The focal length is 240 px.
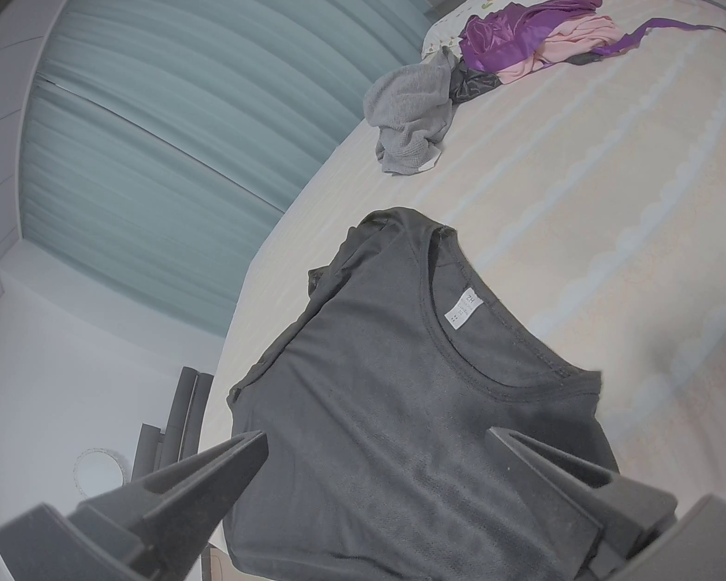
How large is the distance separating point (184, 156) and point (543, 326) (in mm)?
1892

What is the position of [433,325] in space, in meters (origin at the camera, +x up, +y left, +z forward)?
(-0.029, -0.059, 0.197)

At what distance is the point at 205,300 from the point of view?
2.040 m

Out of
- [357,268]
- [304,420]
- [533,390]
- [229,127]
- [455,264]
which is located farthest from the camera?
[229,127]

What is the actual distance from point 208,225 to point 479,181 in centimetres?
187.6

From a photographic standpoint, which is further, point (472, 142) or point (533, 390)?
point (472, 142)

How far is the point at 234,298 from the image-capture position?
207.4cm

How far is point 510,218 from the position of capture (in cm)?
18.8

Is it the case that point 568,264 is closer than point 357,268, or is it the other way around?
point 568,264

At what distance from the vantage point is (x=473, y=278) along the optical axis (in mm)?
188

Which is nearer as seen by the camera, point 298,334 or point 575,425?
point 575,425

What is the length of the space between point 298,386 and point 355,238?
0.753 ft

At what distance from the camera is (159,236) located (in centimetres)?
154.2

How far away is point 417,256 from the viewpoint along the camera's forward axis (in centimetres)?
24.2

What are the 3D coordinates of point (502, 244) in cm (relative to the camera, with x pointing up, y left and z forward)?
(4.0, -11.6, 18.4)

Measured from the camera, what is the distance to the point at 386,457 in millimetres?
163

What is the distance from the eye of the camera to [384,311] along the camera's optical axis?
0.831 feet

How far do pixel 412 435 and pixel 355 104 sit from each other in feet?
5.230

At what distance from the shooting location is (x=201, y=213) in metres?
1.507

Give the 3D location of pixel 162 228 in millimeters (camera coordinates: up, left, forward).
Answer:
(509, 1523, 1505)

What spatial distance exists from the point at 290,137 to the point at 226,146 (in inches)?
15.72

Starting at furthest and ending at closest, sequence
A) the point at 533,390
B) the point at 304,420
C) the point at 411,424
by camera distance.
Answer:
the point at 304,420 → the point at 411,424 → the point at 533,390

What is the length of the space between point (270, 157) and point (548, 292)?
1634 mm
